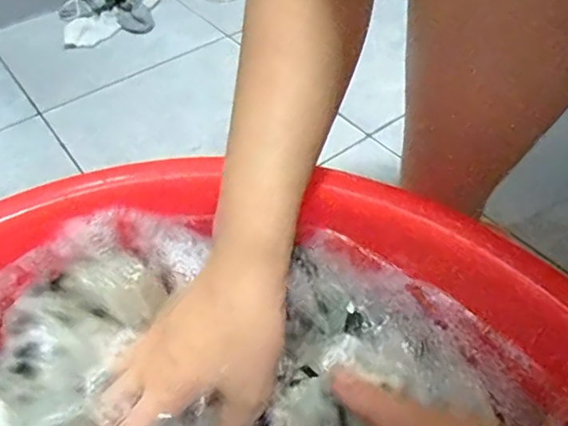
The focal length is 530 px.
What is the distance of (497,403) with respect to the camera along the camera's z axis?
0.303 m

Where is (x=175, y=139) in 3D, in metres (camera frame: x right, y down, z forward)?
(-0.131, -0.090, 0.632)

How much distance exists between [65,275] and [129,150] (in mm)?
306

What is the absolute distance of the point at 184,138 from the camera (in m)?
0.631

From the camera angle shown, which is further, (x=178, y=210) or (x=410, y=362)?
(x=178, y=210)

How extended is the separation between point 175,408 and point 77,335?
0.265 feet

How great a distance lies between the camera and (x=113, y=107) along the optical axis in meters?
0.674

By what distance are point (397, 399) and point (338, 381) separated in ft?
0.108

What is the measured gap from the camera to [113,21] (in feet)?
2.639

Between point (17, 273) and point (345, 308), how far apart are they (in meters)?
0.210

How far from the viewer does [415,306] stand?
0.337 m

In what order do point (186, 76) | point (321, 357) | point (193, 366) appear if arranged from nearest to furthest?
point (193, 366)
point (321, 357)
point (186, 76)

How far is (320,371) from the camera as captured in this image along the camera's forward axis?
1.033ft

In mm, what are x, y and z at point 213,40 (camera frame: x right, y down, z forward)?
(-105, -260, 770)

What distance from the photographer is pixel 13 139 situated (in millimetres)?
630

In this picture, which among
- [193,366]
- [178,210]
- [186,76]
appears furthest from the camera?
[186,76]

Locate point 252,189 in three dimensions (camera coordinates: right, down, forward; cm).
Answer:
(-1.8, -1.4, 29.6)

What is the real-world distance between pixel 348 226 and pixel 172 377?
5.77 inches

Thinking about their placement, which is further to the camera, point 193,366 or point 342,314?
point 342,314

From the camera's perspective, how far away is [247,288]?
11.41 inches

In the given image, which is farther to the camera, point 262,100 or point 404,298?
point 404,298

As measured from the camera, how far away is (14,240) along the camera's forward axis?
34.6 centimetres

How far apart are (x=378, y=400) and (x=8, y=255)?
24.4 cm
